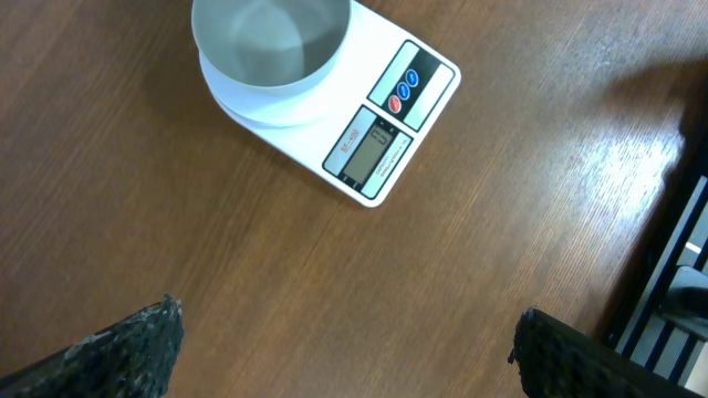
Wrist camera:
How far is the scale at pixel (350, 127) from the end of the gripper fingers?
about 0.243 m
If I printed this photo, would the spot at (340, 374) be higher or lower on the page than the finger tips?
lower
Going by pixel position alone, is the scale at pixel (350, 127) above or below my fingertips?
above
